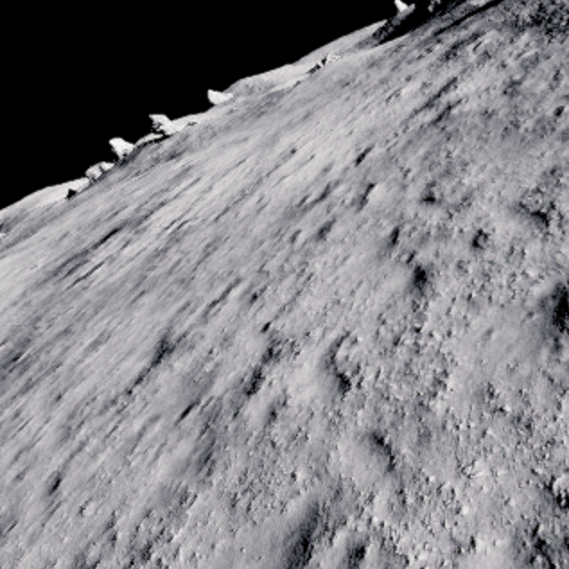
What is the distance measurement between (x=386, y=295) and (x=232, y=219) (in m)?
8.65

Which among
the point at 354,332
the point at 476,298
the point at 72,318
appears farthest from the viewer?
the point at 72,318

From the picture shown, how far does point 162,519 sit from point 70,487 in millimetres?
2525

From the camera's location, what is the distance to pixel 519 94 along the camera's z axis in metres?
13.4

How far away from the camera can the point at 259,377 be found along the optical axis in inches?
372

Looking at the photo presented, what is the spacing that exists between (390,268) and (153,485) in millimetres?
4964

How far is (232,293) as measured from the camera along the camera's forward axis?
12643 millimetres

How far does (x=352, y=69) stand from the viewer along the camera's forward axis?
3467cm

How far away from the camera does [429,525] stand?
5.72 metres

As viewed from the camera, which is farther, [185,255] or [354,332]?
[185,255]

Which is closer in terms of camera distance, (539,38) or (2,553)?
(2,553)

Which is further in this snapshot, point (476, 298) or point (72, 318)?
point (72, 318)

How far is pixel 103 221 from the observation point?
86.3 feet

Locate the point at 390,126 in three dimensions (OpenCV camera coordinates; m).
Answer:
(3.26, -4.84, 16.79)

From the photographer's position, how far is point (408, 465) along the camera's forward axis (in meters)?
6.42

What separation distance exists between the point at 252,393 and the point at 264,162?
44.9 ft

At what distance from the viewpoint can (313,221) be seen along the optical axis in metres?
13.6

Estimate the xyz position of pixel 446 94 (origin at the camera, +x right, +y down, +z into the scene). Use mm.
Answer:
(4973, -5850, 16605)

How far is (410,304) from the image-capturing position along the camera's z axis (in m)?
8.81

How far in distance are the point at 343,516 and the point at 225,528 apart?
161 cm

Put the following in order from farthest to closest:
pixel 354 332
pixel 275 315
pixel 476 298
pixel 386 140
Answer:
1. pixel 386 140
2. pixel 275 315
3. pixel 354 332
4. pixel 476 298

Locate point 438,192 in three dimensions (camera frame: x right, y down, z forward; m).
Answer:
(3.19, -1.90, 11.35)

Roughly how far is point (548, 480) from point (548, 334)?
1.98m
